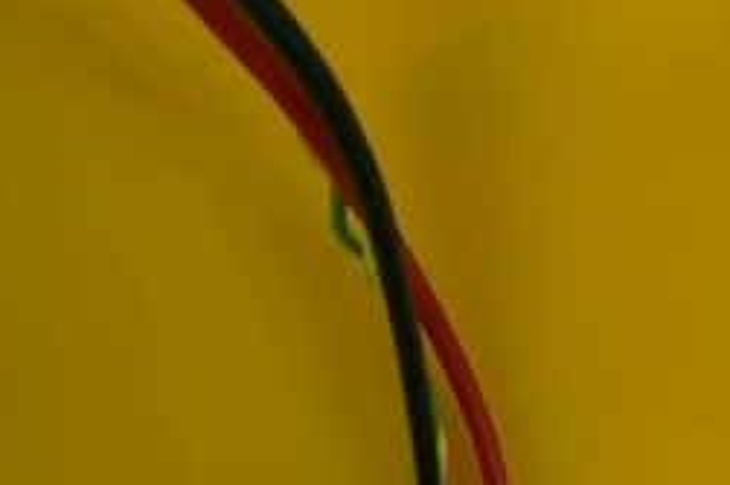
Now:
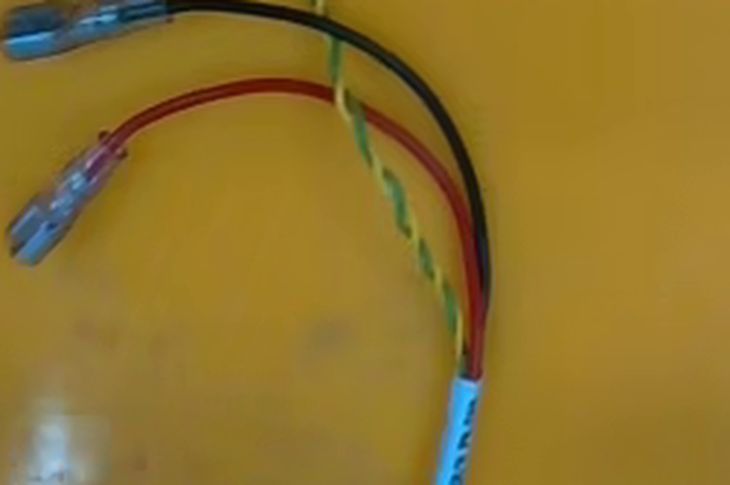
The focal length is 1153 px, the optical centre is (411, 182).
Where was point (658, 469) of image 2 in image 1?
out of view
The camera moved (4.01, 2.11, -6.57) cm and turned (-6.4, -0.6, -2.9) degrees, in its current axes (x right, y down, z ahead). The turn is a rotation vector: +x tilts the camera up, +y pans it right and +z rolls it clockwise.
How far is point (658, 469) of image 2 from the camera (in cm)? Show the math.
Match in image 1: out of view, so can't triangulate
Depth by eye: about 18.2 cm
